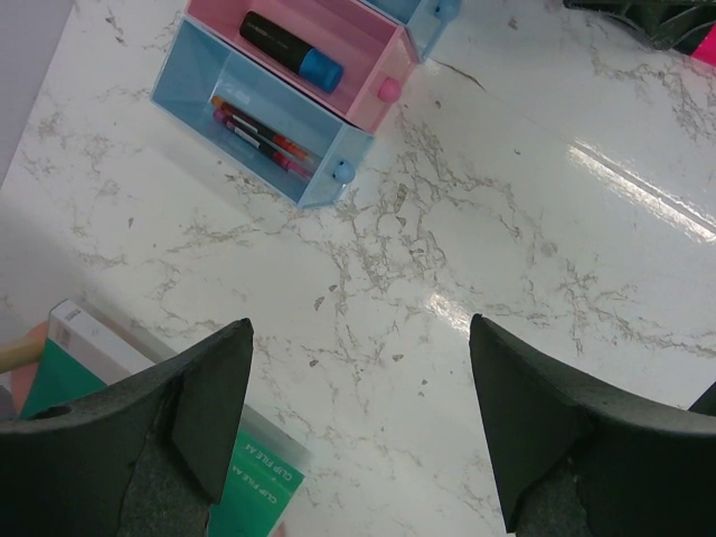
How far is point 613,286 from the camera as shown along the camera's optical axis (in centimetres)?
36.1

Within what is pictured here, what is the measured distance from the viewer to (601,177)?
0.35m

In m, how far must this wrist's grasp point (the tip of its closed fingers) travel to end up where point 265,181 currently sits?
0.23

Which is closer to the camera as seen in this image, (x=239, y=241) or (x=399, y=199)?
(x=399, y=199)

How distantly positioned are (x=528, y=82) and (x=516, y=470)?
0.34m

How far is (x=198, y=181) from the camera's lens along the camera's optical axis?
1.458 feet

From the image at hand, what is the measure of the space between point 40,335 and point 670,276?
622 millimetres

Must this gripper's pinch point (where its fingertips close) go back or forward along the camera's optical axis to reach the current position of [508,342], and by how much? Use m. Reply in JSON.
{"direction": "back", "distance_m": 0.035}

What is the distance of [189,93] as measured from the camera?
40.0cm

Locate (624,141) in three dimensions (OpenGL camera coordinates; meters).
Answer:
(0.207, 0.102, -0.346)

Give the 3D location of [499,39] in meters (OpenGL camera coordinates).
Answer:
(0.111, 0.190, -0.359)

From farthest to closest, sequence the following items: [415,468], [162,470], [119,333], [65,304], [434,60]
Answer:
1. [119,333]
2. [65,304]
3. [415,468]
4. [434,60]
5. [162,470]

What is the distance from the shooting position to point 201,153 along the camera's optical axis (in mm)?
440

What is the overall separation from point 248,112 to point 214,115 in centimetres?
3.4

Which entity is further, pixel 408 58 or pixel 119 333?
pixel 119 333

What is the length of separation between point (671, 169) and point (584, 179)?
63 millimetres

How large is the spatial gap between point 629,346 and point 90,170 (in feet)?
1.84

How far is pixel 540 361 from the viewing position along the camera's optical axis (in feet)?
0.33

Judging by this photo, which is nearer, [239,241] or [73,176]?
[239,241]

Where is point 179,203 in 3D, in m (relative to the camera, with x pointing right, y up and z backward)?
(-0.192, 0.069, -0.453)

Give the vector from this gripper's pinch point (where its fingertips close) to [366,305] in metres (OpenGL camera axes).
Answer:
(0.003, -0.015, -0.267)

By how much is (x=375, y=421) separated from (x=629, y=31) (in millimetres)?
396

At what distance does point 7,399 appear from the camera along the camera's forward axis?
547 mm

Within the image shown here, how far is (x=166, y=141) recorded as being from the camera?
1.469 feet

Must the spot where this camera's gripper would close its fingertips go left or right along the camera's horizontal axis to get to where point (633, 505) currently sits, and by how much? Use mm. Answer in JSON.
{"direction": "right", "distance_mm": 40}

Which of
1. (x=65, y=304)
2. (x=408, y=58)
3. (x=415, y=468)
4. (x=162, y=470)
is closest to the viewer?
(x=162, y=470)

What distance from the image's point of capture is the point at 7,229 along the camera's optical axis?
51.5 centimetres
